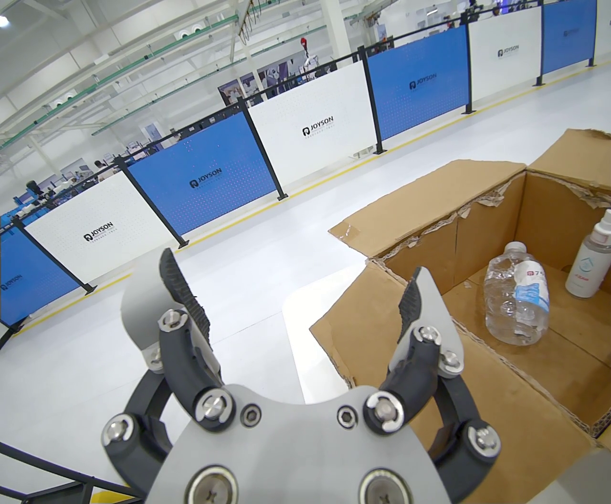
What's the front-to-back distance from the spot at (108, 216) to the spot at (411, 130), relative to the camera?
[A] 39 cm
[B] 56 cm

A

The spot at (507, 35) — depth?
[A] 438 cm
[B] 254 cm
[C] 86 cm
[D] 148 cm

B

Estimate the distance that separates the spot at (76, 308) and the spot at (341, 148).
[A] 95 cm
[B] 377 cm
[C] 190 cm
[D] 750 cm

B

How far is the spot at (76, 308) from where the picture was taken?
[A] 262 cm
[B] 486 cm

A

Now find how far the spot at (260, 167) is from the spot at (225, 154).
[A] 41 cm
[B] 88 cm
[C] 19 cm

A

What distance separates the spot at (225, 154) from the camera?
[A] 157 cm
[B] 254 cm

B

